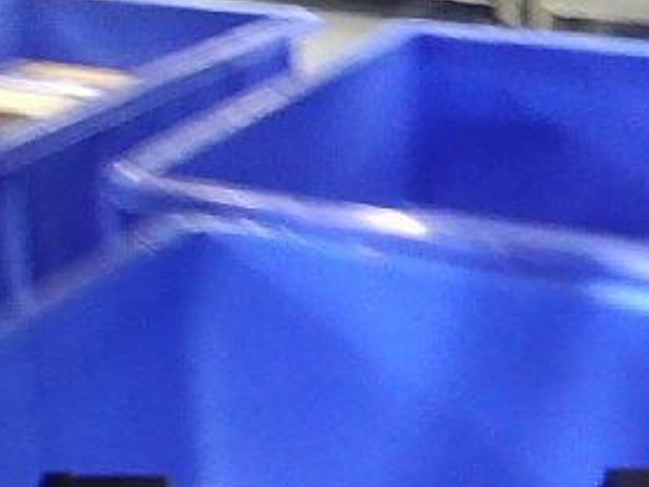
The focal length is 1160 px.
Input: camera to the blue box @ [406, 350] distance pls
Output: 55.6 cm.
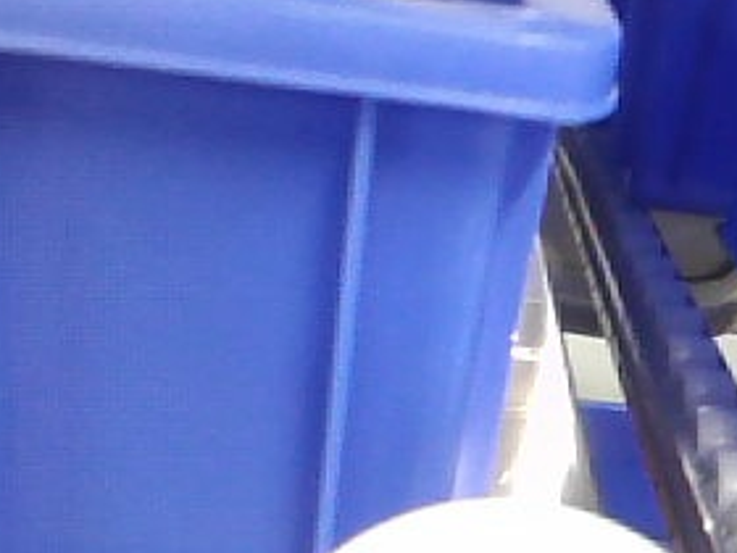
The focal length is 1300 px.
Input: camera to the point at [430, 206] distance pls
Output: 23.4 cm.
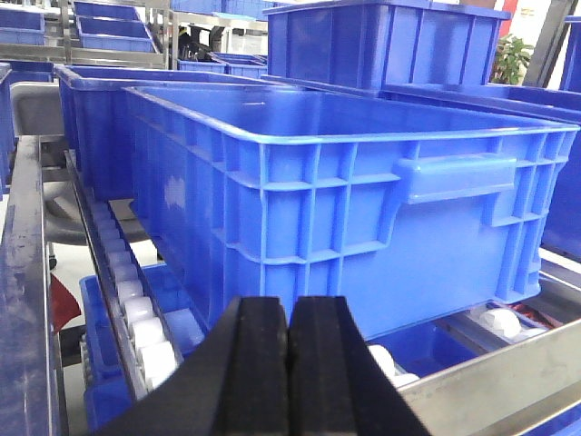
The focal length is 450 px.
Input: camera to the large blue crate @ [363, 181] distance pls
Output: 28.9 cm.
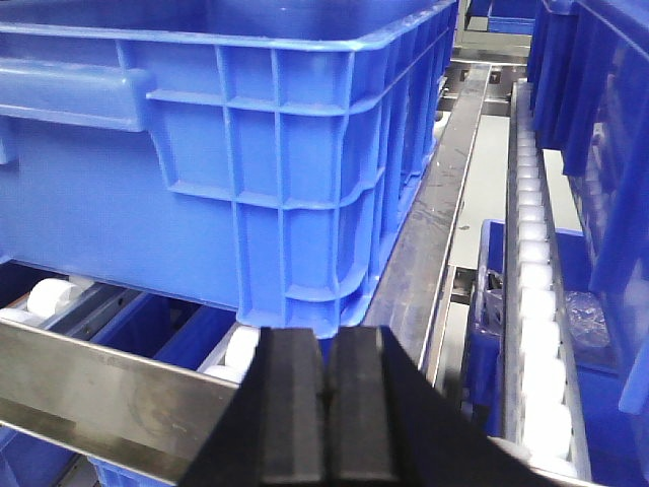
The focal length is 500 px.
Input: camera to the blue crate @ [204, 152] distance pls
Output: 25.9 cm.
